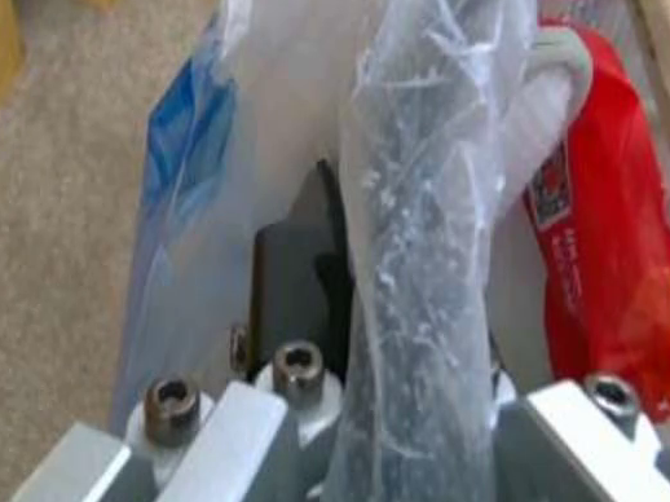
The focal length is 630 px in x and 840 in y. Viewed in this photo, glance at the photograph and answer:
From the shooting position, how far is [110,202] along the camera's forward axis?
0.511 metres

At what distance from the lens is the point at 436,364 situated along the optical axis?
9.0 centimetres

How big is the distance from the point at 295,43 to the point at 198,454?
74 mm

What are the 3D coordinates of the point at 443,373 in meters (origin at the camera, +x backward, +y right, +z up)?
(-0.090, 0.015, -0.013)

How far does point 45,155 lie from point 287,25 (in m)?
0.447

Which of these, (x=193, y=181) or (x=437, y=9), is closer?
(x=437, y=9)

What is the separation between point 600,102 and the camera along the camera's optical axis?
6.50 inches

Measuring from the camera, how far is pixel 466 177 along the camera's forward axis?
0.307 feet

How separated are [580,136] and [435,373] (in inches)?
3.91

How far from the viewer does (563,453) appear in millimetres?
85

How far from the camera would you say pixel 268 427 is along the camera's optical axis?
8.7cm

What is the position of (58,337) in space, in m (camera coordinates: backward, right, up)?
(-0.455, -0.204, -0.047)

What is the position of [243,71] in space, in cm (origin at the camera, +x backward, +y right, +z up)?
(-14.3, -2.1, 3.1)

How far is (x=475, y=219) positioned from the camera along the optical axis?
3.70 inches

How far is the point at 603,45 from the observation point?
0.540 ft

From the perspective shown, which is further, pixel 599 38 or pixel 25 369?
pixel 25 369

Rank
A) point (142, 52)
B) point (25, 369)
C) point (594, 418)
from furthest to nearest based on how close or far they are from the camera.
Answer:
point (142, 52), point (25, 369), point (594, 418)

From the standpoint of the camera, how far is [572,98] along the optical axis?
0.160m

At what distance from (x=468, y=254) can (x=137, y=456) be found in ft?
0.167

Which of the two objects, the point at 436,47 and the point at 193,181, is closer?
the point at 436,47

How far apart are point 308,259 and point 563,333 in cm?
9.1

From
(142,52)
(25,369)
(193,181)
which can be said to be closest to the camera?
(193,181)

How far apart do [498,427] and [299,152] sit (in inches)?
2.43
